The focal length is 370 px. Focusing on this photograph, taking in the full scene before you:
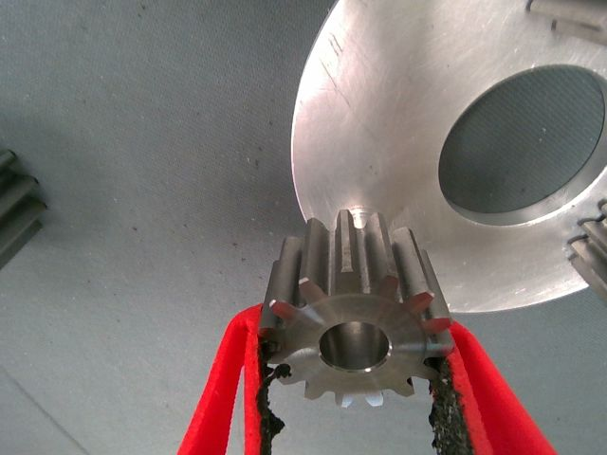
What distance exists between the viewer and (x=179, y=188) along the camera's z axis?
12.3 centimetres

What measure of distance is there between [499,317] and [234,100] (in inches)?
5.43

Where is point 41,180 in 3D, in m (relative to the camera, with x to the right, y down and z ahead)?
(-0.089, -0.017, 0.122)

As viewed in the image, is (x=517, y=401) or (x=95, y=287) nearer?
(x=517, y=401)

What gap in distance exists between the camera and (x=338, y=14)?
0.299 ft

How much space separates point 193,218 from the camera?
0.130 m

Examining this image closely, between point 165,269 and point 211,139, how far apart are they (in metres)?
0.059

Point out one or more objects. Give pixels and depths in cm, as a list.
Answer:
- plate (397,142): 10.8 cm

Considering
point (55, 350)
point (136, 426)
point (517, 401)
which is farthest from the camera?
point (136, 426)

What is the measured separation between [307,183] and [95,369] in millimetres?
151

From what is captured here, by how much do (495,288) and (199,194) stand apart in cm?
11.5

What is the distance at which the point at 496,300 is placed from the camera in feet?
0.478

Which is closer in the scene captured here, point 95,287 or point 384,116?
point 384,116

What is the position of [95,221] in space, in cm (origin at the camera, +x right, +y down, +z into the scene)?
(-7.7, -0.4, 13.1)

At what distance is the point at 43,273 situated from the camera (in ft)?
0.479

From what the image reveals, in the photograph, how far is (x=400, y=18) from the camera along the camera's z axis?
89 millimetres

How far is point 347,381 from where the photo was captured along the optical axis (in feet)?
0.272

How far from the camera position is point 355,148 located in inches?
4.31
